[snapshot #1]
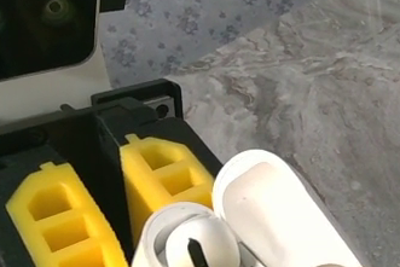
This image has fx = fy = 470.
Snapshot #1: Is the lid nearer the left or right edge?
Right.
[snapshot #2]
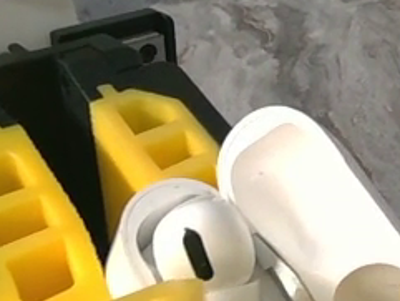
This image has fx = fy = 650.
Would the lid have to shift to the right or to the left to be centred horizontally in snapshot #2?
Left.
